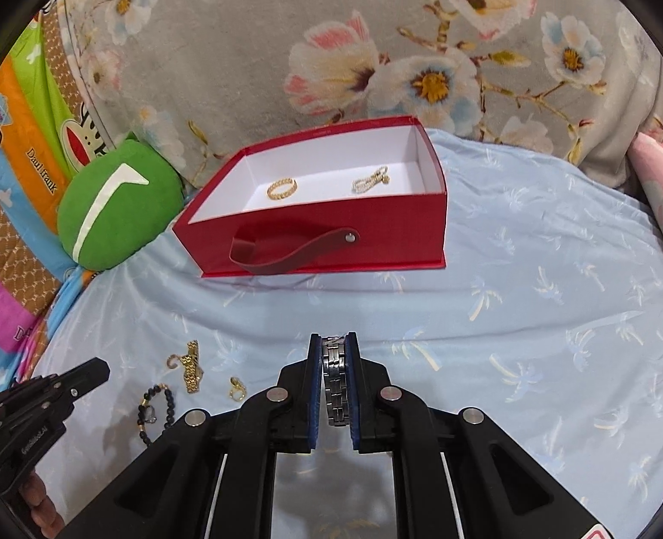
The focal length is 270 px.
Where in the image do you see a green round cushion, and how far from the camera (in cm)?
(117, 207), 44.6 cm

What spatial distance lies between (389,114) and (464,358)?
1.418ft

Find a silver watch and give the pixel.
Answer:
(335, 384)

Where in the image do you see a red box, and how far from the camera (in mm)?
(388,246), 268 mm

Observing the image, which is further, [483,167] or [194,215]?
[483,167]

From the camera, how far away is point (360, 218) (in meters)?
0.245

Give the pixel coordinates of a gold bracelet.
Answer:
(282,188)

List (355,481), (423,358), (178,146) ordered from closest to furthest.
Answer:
1. (355,481)
2. (423,358)
3. (178,146)

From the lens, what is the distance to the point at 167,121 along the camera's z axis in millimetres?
441

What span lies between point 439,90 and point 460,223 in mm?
254

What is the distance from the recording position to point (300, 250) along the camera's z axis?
259mm

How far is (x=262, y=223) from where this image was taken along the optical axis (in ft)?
0.881

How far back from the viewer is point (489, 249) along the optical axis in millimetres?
282

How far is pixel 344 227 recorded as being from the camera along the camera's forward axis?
0.256m

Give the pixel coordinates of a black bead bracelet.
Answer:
(154, 411)

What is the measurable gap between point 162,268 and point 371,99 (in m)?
0.472

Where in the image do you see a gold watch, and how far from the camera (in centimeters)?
(191,366), 23.2 centimeters

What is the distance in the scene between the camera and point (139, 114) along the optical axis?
0.412m

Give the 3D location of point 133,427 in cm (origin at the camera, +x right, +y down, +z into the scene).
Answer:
(-20.9, 16.4, 18.4)

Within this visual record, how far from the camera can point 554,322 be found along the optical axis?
0.620ft

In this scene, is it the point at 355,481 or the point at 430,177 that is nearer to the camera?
the point at 355,481

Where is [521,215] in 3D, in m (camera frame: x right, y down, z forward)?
(0.276, -0.081, 0.310)

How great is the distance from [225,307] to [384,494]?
0.822ft
